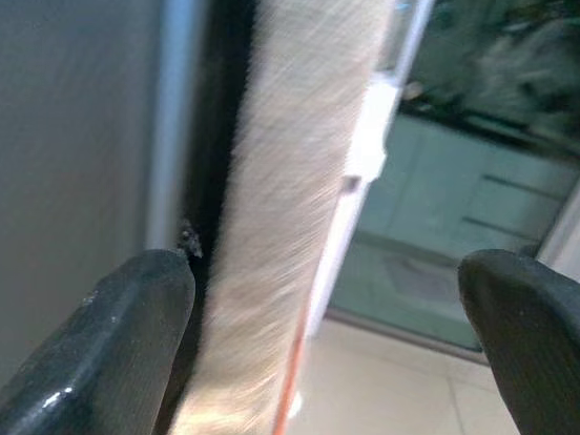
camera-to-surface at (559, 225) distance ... 100 cm
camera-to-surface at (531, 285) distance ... 7 cm
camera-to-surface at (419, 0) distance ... 85 cm
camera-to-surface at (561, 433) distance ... 6 cm
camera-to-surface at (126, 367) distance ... 6 cm
